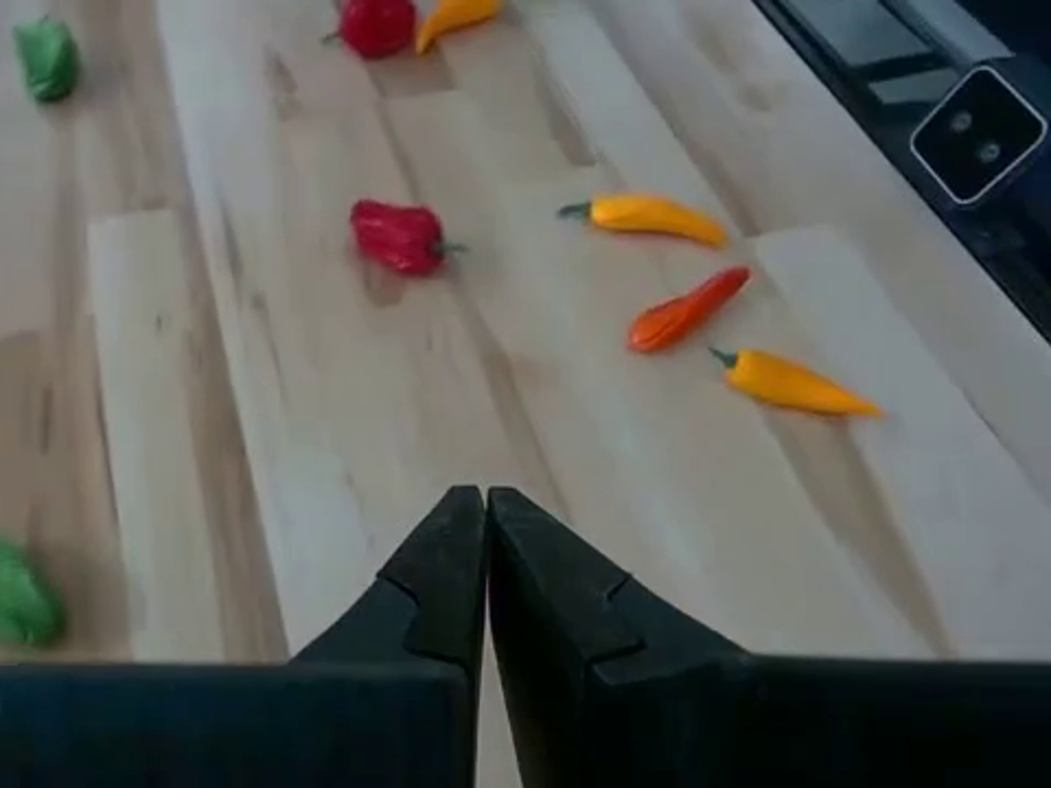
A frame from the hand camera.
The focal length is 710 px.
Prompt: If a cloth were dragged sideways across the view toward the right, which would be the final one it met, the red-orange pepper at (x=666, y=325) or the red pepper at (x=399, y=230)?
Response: the red-orange pepper

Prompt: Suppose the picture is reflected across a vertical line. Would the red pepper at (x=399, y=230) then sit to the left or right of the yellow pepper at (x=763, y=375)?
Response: right

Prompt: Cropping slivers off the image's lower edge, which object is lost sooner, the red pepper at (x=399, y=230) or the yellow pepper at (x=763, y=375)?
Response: the yellow pepper

